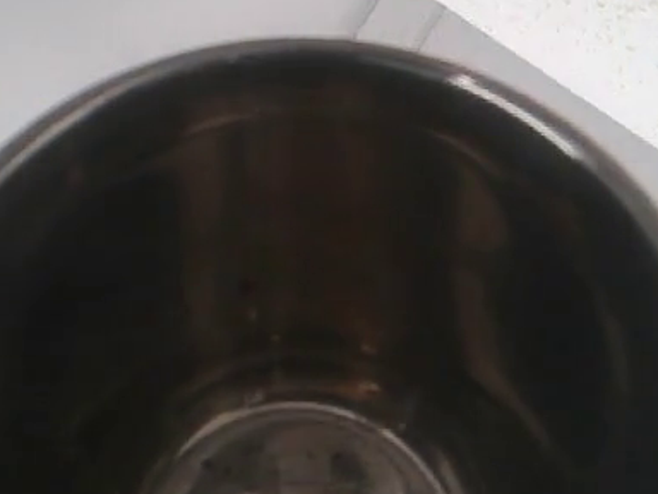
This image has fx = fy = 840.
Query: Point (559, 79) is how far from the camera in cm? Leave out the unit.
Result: 48
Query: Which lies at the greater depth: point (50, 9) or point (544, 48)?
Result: point (50, 9)
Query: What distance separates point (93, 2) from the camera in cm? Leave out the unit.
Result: 77
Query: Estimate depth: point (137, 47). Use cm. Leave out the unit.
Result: 78
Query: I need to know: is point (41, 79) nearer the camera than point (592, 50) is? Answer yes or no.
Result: No
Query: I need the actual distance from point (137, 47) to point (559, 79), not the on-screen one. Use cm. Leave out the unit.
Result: 44
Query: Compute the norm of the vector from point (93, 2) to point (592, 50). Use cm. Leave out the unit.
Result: 52
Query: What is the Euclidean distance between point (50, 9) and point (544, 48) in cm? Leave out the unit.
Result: 50
